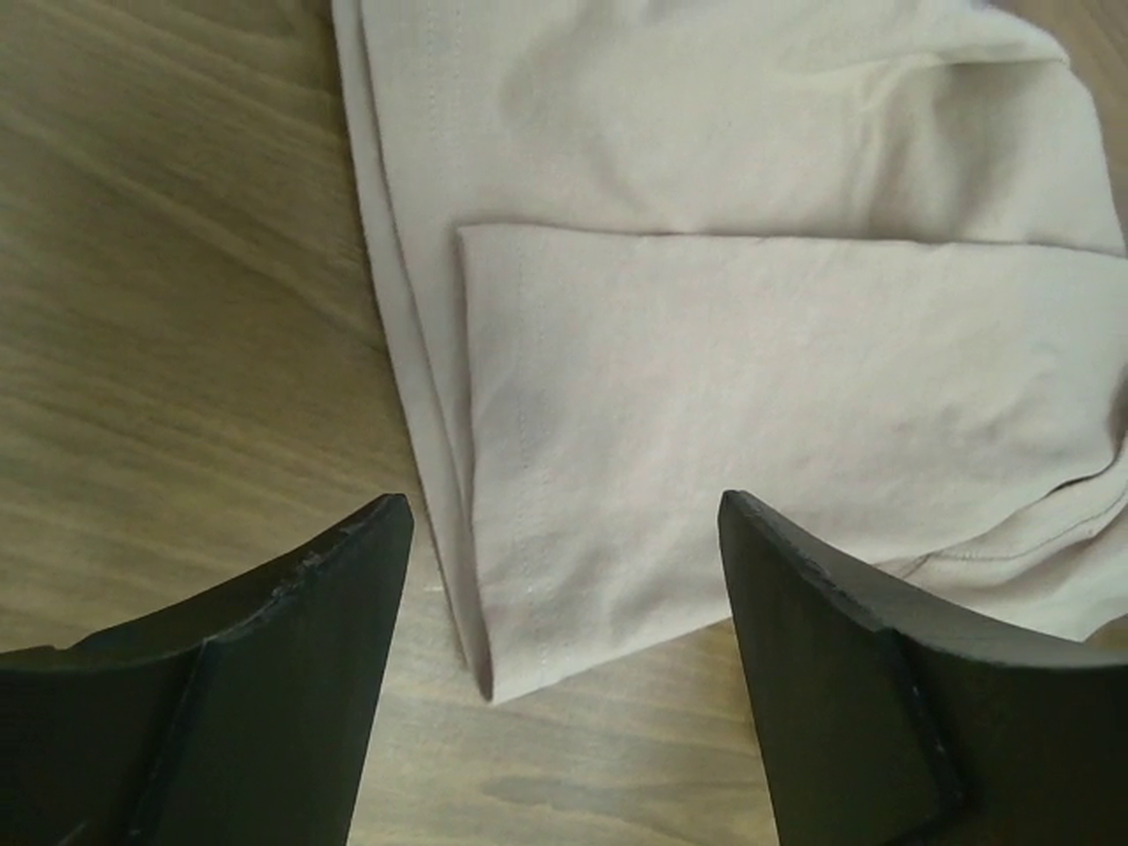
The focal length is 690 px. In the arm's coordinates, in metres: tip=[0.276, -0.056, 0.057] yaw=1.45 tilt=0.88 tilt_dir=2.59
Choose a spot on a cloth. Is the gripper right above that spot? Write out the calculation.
Cloth: at (794, 133)
Where the gripper would land: (485, 465)
Offset right in the picture ≈ 0.108 m
Offset up in the picture ≈ 0.102 m
Picture right, in the arm's axes = (cos(yaw), sin(yaw)) = (cos(1.45), sin(1.45)) = (0.121, 0.993)
Picture up, in the arm's axes = (-sin(yaw), cos(yaw)) = (-0.993, 0.121)
Move = offset right × picture right + offset up × picture up = 0.108 × (0.121, 0.993) + 0.102 × (-0.993, 0.121) = (-0.088, 0.120) m
Goal = tip + move = (0.276, -0.056) + (-0.088, 0.120) = (0.188, 0.064) m
Distance to move = √((-0.088)² + 0.120²) = 0.149 m
Lined up (within 0.02 m)? 0.149 ≥ 0.02, so no
